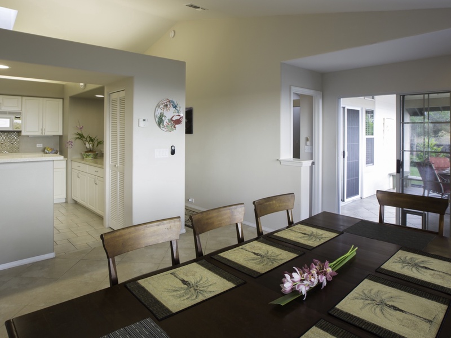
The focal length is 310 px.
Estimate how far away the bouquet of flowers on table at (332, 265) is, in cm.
118.1
